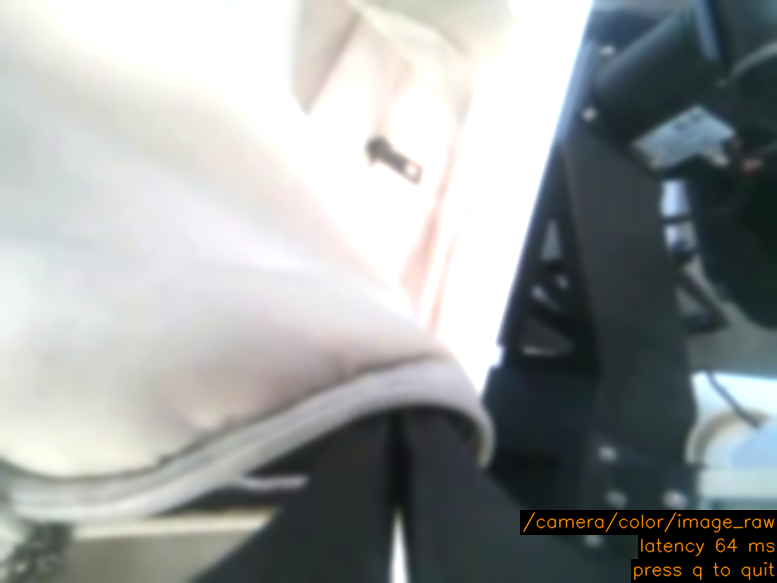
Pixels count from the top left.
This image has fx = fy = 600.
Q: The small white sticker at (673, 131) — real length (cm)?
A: 6.5
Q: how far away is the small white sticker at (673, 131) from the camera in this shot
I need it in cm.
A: 45.8
